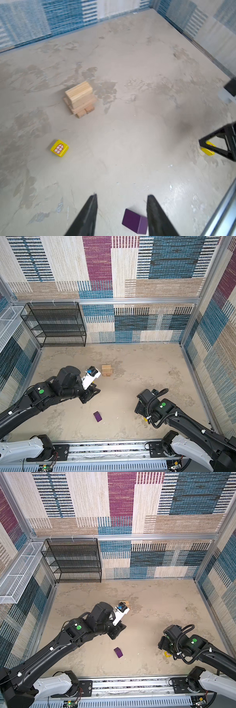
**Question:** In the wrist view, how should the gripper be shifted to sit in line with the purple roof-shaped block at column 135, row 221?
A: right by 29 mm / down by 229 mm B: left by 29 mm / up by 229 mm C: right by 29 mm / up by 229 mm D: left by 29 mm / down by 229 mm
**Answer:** A

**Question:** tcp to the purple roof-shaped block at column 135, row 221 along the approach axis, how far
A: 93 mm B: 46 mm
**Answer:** A

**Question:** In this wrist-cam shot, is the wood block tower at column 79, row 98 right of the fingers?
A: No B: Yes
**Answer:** A

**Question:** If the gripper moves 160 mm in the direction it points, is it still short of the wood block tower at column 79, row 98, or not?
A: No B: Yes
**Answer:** B

